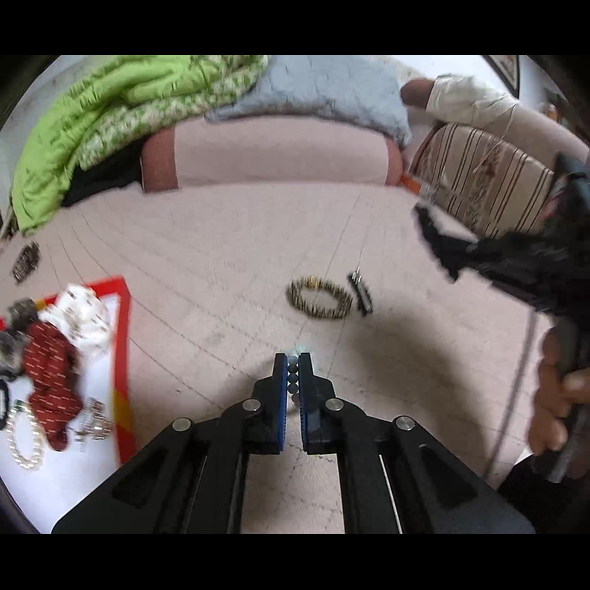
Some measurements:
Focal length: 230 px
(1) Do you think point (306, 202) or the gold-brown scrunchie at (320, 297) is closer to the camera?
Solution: the gold-brown scrunchie at (320, 297)
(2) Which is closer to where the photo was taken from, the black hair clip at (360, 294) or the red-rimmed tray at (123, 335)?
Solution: the red-rimmed tray
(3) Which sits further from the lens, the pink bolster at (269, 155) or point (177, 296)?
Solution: the pink bolster at (269, 155)
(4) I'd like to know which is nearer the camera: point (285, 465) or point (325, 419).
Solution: point (325, 419)
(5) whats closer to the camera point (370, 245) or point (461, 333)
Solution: point (461, 333)
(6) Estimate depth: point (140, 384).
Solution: about 14.0 cm
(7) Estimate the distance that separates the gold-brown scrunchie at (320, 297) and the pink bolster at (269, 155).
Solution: about 45.0 cm
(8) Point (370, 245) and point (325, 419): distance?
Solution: about 30.3 cm
